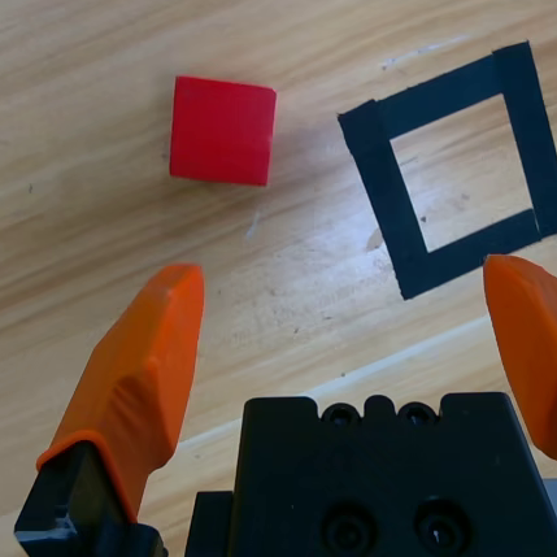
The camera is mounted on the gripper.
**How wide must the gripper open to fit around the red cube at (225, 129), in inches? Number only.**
1.6

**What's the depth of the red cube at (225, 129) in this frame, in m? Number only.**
0.204

